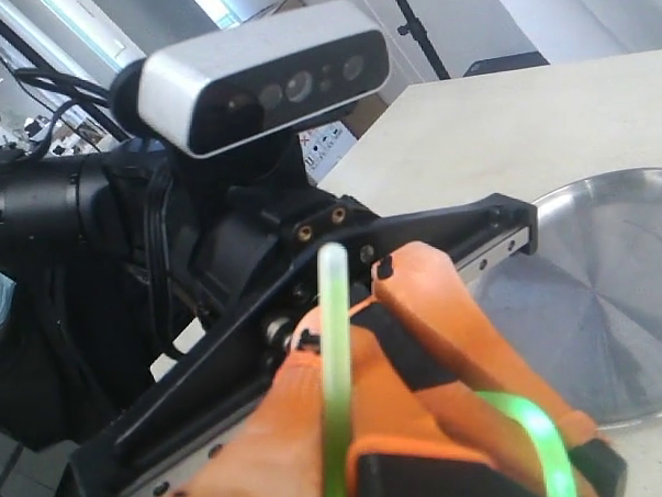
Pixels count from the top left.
> Estimate the camera's range to the point at (481, 474). Measure in m. Leave out the unit.
0.069
> Is the distance from the camera to the plate at pixel (629, 284) smaller than the distance from the camera to the stick at pixel (335, 372)?
Nope.
> Is the point at (399, 385) or the point at (497, 162) the nearer one?
point at (399, 385)
> How far off is the point at (309, 460) from whoever took this picture? Measure in m. Leave out the unit.
0.071
> If I drew a straight line from the point at (605, 135) to the plate at pixel (629, 284), how long would it be? Measure in m. Leave out the unit.
0.214
> Give the depth of the point at (333, 340) relative to the camera. Measure in m. Leave out the unit.
0.091
